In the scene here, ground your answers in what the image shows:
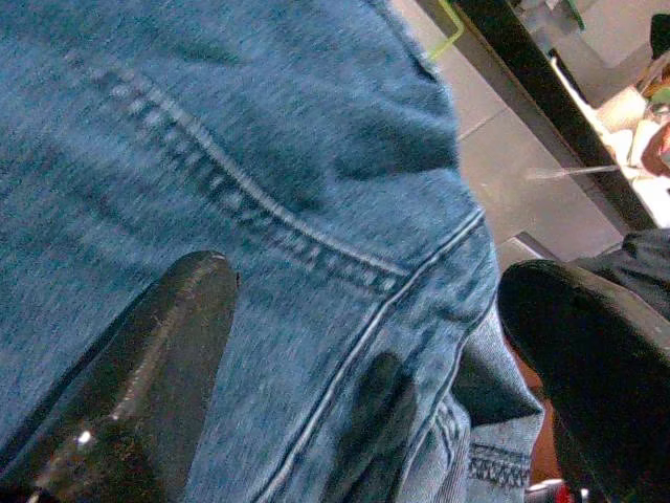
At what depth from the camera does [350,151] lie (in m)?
0.139

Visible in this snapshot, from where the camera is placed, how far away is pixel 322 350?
0.126 metres

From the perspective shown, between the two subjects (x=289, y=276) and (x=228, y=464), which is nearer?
(x=228, y=464)

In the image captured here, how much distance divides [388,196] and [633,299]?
0.086 m

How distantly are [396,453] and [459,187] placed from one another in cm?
10.3

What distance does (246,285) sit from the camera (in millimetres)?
118

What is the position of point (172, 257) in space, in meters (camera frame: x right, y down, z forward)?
(-0.040, 0.003, 0.105)

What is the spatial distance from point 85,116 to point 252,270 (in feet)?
0.180

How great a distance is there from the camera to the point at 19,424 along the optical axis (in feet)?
0.223

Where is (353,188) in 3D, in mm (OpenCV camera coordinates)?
(6, -19, 140)

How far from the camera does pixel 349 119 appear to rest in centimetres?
13.7

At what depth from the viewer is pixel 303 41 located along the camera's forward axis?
0.445ft

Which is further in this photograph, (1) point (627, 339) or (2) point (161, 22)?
(2) point (161, 22)

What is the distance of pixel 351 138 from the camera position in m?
0.138

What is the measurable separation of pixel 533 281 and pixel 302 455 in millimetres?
73

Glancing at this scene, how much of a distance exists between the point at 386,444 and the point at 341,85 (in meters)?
0.113

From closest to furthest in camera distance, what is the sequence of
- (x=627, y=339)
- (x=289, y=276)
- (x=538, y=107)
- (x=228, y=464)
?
1. (x=627, y=339)
2. (x=228, y=464)
3. (x=289, y=276)
4. (x=538, y=107)

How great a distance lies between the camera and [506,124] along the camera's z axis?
0.641m

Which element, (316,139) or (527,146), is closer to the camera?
(316,139)

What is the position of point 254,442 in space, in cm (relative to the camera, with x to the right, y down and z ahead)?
(-1.9, 4.8, 10.3)

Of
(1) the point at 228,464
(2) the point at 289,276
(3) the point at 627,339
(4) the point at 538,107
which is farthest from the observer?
(4) the point at 538,107

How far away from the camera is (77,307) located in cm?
8.8

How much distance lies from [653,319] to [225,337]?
78 mm
